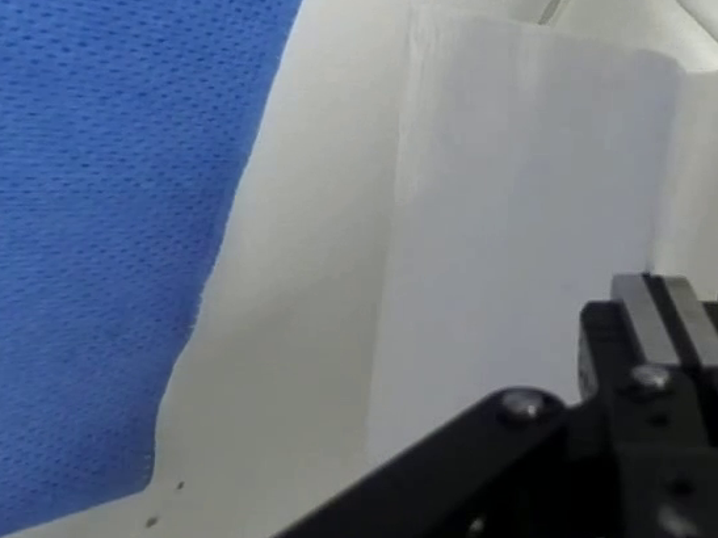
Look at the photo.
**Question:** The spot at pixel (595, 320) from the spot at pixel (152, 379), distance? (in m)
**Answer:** 0.207 m

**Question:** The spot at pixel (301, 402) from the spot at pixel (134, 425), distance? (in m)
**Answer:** 0.085 m

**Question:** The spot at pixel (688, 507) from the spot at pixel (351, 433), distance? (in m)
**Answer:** 0.359 m

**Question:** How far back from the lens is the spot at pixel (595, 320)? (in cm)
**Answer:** 15.3 cm

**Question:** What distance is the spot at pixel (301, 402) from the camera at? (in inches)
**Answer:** 15.7 in

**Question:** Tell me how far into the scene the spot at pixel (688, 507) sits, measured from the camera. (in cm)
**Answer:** 9.0 cm

